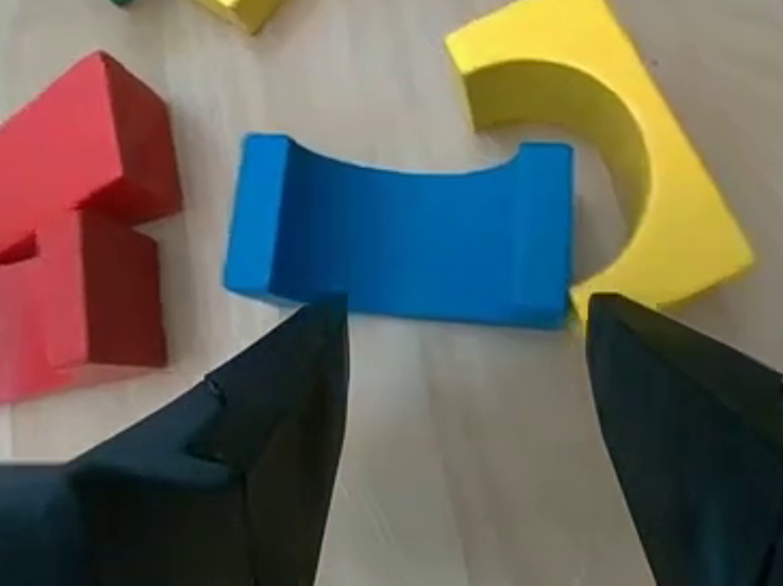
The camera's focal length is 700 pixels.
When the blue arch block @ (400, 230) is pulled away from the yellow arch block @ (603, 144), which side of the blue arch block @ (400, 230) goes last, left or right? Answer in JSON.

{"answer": "right"}

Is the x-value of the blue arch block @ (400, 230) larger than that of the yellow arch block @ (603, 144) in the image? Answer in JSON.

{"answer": "no"}

